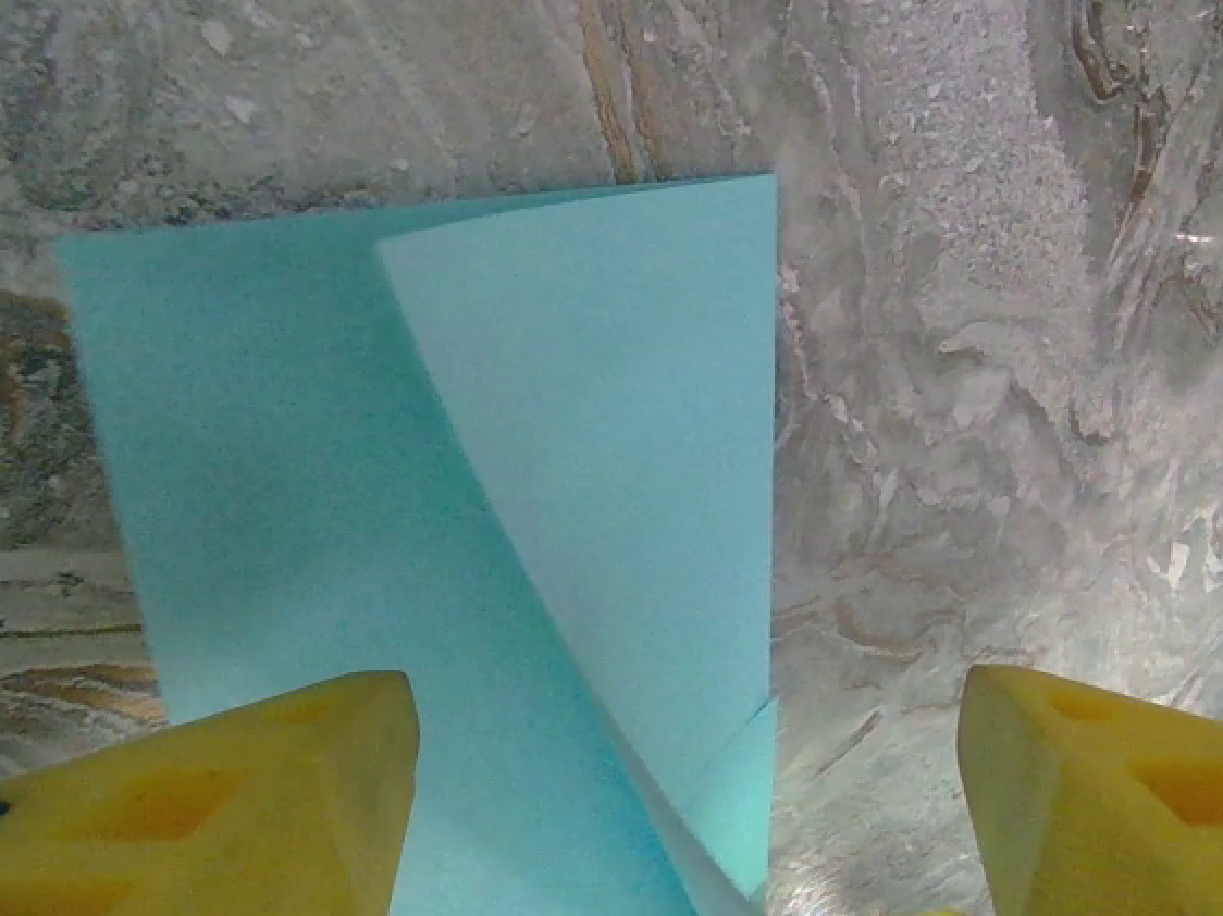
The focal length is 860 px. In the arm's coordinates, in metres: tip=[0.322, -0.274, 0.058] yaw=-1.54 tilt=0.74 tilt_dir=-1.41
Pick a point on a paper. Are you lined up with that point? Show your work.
Paper: pixel (320, 523)
Going straight down, the gripper lands at: (498, 573)
Gap right in the picture ≈ -0.023 m
Gap up in the picture ≈ 0.016 m
Picture right, in the arm's axes = (cos(yaw), sin(yaw)) = (cos(-1.54), sin(-1.54)) = (0.031, -1.000)
Picture up, in the arm's axes = (-sin(yaw), cos(yaw)) = (1.000, 0.031)
Move = gap right × picture right + gap up × picture up = -0.023 × (0.031, -1.000) + 0.016 × (1.000, 0.031) = (0.015, 0.023) m
Goal = tip + move = (0.322, -0.274) + (0.015, 0.023) = (0.337, -0.251) m
Length of the move = √(0.015² + 0.023²) = 0.027 m
Lined up (within 0.02 m)? 0.027 ≥ 0.02, so no
